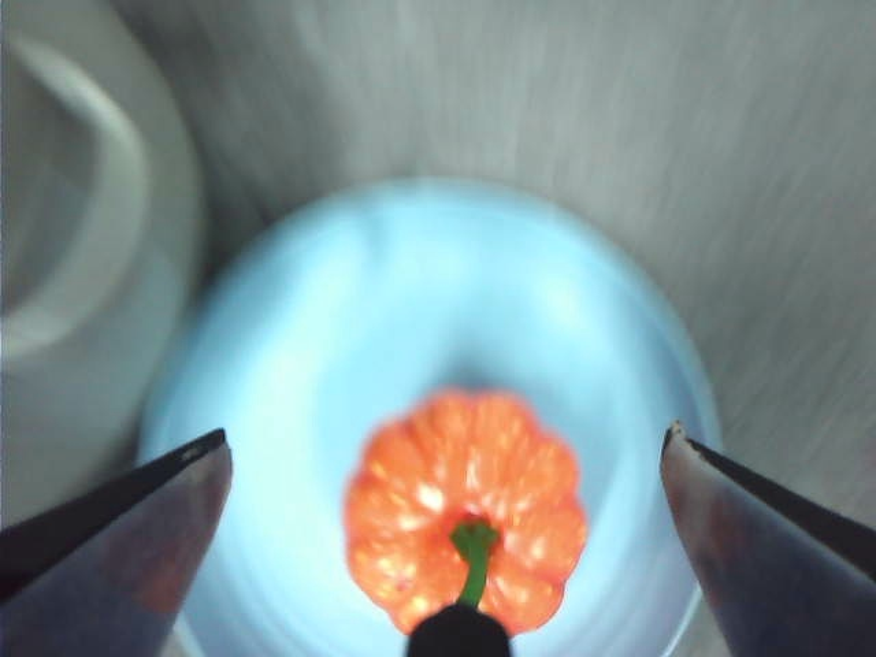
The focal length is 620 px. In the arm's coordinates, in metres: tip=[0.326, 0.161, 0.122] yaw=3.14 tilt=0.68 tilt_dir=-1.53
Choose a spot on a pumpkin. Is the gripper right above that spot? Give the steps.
Pumpkin: pixel (466, 526)
Spot straight below the gripper: (452, 466)
Offset right in the image: about 0.004 m
Offset up in the image: about -0.017 m
Image right, in the arm's axes = (cos(yaw), sin(yaw)) = (cos(3.14), sin(3.14)) = (-1.000, 0.002)
Image up, in the arm's axes = (-sin(yaw), cos(yaw)) = (-0.002, -1.000)
Move = offset right * image right + offset up * image up = 0.004 * (-1.000, 0.002) + (-0.017) * (-0.002, -1.000) = (-0.004, 0.017) m
Goal = tip + move = (0.326, 0.161) + (-0.004, 0.017) = (0.322, 0.178) m
Distance to move = sqrt((-0.004)^2 + 0.017^2) = 0.017 m
Lined up (within 0.02 m)? 0.017 < 0.02, so yes
